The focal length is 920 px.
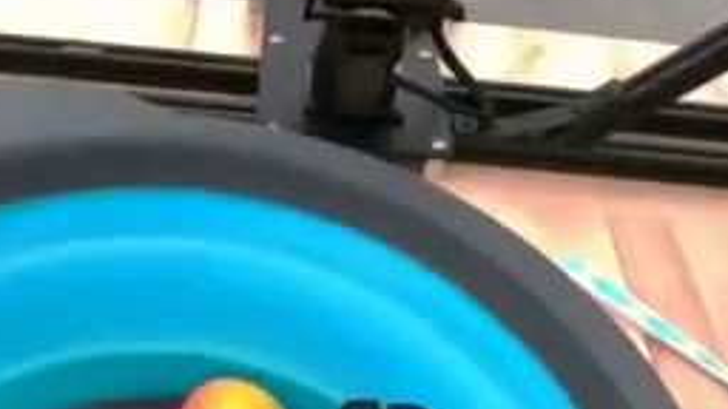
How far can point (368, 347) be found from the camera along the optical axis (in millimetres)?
223

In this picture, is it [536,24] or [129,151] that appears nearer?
[129,151]

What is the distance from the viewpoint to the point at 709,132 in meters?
0.674

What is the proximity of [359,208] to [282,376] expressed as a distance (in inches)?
1.91

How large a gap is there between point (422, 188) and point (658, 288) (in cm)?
38.0

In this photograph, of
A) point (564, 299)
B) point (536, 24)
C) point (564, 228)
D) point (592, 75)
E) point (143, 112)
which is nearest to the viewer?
point (564, 299)

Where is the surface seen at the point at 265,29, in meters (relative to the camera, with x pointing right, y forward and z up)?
(-0.071, 0.664, 0.123)

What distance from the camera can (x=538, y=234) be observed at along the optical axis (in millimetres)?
577

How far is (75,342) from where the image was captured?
22.3 cm

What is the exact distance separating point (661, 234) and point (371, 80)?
20.8 cm

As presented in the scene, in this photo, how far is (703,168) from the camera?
0.640 metres

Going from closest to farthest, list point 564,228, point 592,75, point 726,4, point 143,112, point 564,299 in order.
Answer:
point 564,299, point 143,112, point 564,228, point 592,75, point 726,4

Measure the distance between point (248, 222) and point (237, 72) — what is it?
43.1cm

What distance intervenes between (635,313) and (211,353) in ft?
1.180

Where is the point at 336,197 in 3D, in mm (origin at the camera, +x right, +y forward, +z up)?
(-7, 219, 1)

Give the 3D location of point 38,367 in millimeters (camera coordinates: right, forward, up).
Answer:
(-81, 220, -40)

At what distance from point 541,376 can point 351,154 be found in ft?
0.224

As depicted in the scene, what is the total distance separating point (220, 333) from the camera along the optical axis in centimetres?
22.9

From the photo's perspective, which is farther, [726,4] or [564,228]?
[726,4]

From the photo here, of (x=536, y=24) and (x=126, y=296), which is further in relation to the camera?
(x=536, y=24)

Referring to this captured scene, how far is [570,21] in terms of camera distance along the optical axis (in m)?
2.553

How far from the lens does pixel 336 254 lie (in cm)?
22.1

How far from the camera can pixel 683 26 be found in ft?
8.576
